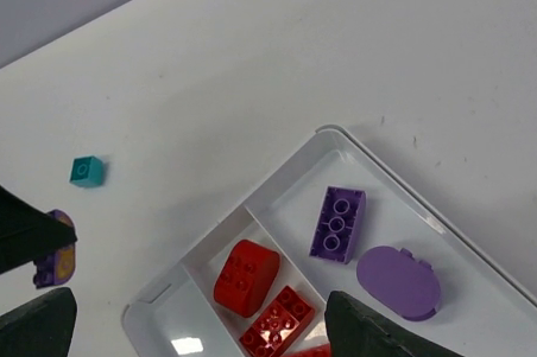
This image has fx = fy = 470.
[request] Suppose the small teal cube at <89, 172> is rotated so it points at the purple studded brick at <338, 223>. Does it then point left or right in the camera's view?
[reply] Right.
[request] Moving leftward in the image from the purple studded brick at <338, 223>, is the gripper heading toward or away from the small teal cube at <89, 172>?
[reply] Toward.
